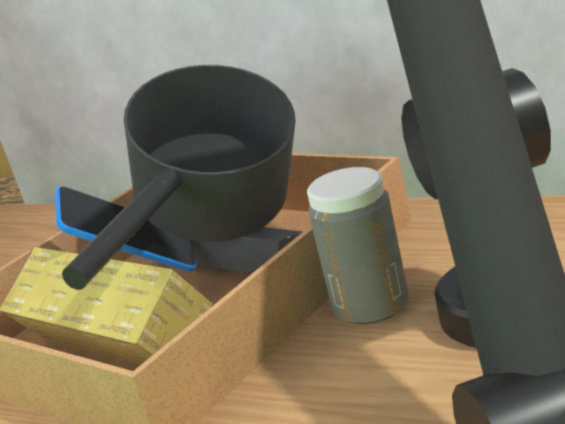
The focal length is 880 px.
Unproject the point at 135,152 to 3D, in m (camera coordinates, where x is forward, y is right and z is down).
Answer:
(0.843, -0.141, -0.057)

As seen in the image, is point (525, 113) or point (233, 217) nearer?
point (525, 113)

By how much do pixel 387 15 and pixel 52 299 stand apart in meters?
0.523

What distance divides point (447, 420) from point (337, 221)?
0.620 ft

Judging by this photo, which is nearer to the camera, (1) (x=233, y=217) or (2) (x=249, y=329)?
(2) (x=249, y=329)

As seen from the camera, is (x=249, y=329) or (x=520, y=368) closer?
(x=520, y=368)

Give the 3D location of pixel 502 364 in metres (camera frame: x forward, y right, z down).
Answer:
(0.489, 0.122, 0.085)

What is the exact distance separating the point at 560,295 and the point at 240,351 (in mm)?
322

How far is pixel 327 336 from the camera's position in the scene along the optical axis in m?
0.782

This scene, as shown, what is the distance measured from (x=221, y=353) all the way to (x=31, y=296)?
22.2cm

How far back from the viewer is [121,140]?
4.392 feet

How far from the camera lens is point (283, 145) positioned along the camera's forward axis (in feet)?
2.786

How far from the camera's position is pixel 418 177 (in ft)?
2.309

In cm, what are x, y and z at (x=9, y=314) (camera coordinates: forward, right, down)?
(85.2, -26.4, 9.9)

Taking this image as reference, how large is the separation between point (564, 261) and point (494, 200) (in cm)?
32.0

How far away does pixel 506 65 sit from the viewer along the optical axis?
1.022m

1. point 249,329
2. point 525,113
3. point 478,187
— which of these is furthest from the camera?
point 249,329

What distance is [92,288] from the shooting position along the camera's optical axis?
0.798 metres

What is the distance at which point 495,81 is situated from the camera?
1.811 ft

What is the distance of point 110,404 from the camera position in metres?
0.690

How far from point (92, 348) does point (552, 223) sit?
46.4cm

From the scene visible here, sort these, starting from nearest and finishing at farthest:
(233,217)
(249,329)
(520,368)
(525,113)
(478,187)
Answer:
(520,368)
(478,187)
(525,113)
(249,329)
(233,217)

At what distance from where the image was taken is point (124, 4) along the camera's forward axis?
122.0 centimetres
